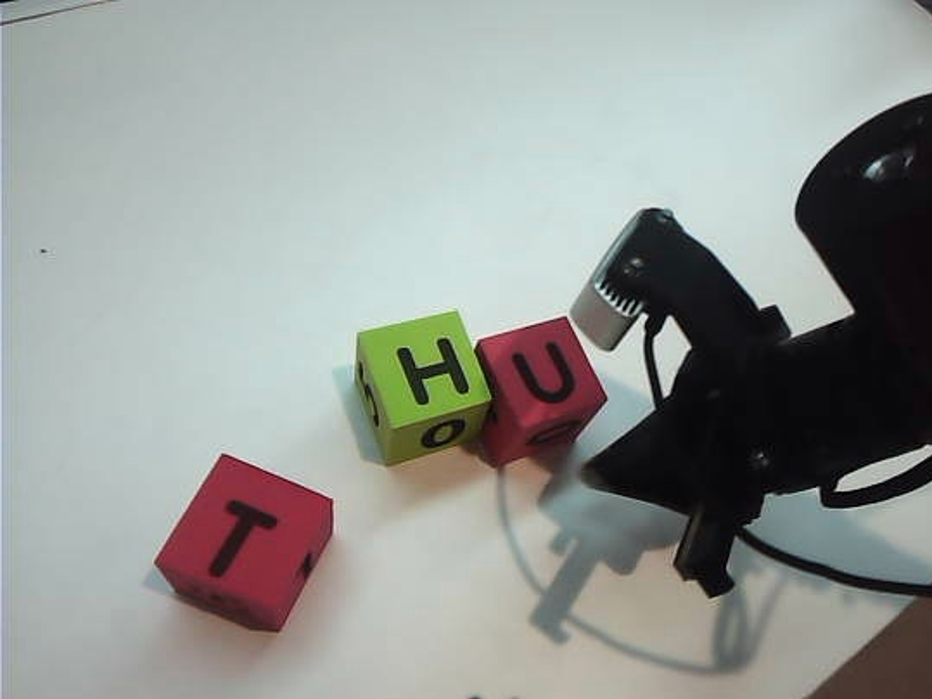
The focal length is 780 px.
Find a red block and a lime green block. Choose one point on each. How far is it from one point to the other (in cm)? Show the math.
Red block: at (239, 554), depth ≈ 31.6 cm
Lime green block: at (421, 379), depth ≈ 36.7 cm
Offset in the image plane ≈ 9.6 cm
Depth offset = 36.7 - 31.6 = 5.1 cm
Total distance = √(offset in the image plane² + depth offset²) = √(9.6² + 5.1²) = 10.9 cm
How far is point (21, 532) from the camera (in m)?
0.343
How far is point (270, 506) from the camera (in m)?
0.327
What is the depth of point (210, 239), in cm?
42.3
